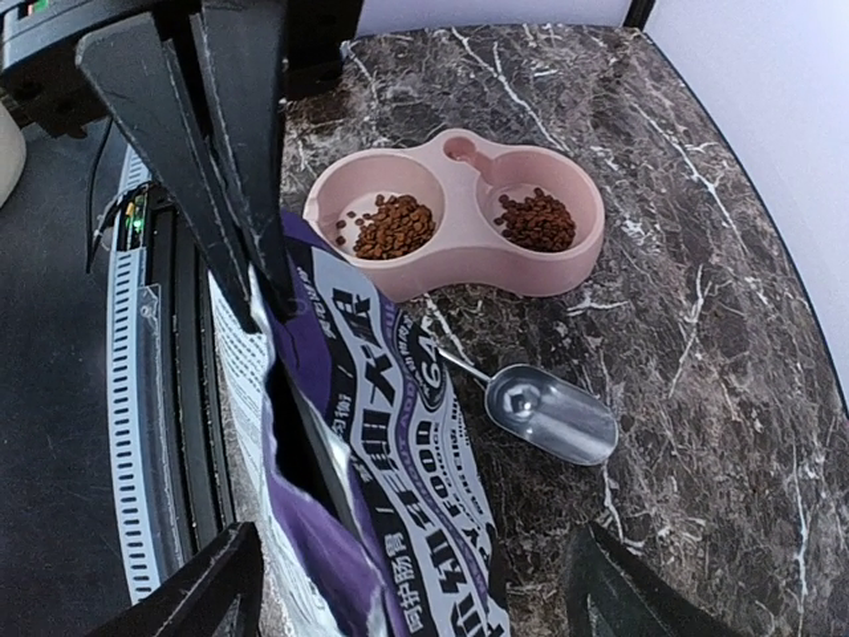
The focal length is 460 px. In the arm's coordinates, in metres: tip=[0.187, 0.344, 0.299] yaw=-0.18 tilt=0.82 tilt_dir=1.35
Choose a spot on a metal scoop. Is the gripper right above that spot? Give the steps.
Metal scoop: pixel (549, 412)
Going straight down, the gripper lands at: (402, 508)
Offset right in the picture ≈ 0.116 m
Offset up in the picture ≈ 0.073 m
Picture right, in the arm's axes = (cos(yaw), sin(yaw)) = (cos(-0.18), sin(-0.18)) = (0.984, -0.179)
Picture up, in the arm's axes = (-sin(yaw), cos(yaw)) = (0.179, 0.984)
Move = offset right × picture right + offset up × picture up = 0.116 × (0.984, -0.179) + 0.073 × (0.179, 0.984) = (0.127, 0.051) m
Target = tip + move = (0.187, 0.344) + (0.127, 0.051) = (0.314, 0.395) m
Distance to move = √(0.127² + 0.051²) = 0.137 m
Lined up (within 0.02 m)? 0.137 ≥ 0.02, so no
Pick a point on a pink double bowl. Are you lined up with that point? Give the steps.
Pink double bowl: pixel (458, 175)
Going straight down, the gripper lands at: (402, 508)
Offset right in the picture ≈ 0.053 m
Offset up in the picture ≈ 0.298 m
Picture right, in the arm's axes = (cos(yaw), sin(yaw)) = (cos(-0.18), sin(-0.18)) = (0.984, -0.179)
Picture up, in the arm's axes = (-sin(yaw), cos(yaw)) = (0.179, 0.984)
Move = offset right × picture right + offset up × picture up = 0.053 × (0.984, -0.179) + 0.298 × (0.179, 0.984) = (0.105, 0.284) m
Target = tip + move = (0.187, 0.344) + (0.105, 0.284) = (0.292, 0.628) m
Distance to move = √(0.105² + 0.284²) = 0.303 m
Lined up (within 0.02 m)? 0.303 ≥ 0.02, so no
